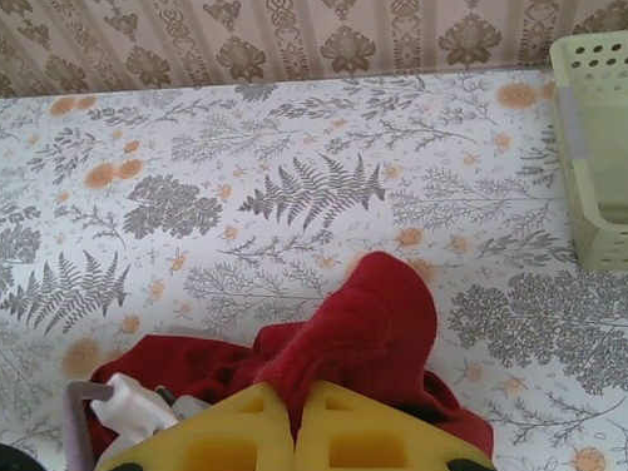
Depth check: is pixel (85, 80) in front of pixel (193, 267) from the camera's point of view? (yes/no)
no

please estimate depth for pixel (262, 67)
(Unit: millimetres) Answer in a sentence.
In this image, the depth of pixel (262, 67) is roughly 638 millimetres.

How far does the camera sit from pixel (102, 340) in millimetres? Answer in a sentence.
The distance between the camera and pixel (102, 340) comes out to 475 millimetres.

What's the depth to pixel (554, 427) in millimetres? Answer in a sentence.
Seen from the camera, pixel (554, 427) lies at a depth of 367 millimetres.

